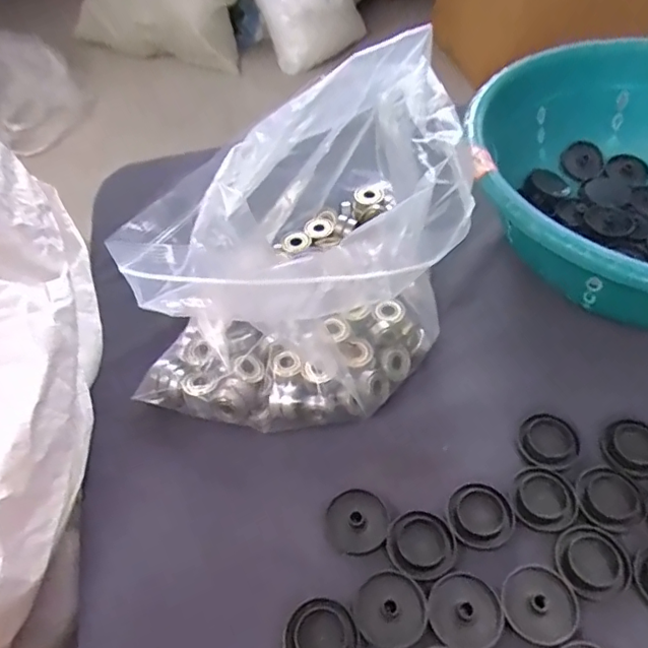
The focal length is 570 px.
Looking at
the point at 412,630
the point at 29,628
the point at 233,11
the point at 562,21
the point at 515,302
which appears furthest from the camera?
the point at 233,11

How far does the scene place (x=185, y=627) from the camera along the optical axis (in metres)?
0.263

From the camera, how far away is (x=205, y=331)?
1.124 feet

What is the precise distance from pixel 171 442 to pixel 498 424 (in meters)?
0.187

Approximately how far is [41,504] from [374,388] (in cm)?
18.2

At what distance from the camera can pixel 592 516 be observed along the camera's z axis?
0.920 ft

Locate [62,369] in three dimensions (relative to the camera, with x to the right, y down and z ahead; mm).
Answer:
(-135, 23, 292)

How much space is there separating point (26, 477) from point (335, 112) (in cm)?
23.7

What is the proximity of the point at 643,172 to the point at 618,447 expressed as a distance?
0.260 meters

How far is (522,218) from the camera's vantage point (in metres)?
0.313

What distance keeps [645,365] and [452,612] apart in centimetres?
18.5

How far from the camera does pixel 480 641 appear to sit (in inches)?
9.82

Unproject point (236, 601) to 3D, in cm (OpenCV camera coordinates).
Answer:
(-4.1, 13.1, 26.7)

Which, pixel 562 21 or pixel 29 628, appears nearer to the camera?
pixel 29 628

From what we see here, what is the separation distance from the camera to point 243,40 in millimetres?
2140

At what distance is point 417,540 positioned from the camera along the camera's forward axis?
278mm

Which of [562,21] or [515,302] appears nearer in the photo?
[515,302]

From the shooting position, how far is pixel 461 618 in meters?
0.255

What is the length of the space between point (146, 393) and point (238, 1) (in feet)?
7.154

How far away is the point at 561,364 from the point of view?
0.341 m

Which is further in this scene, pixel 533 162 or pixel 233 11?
pixel 233 11

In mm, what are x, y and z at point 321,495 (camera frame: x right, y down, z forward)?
(-1, 90, 297)

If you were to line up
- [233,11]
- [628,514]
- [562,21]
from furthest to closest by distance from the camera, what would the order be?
1. [233,11]
2. [562,21]
3. [628,514]
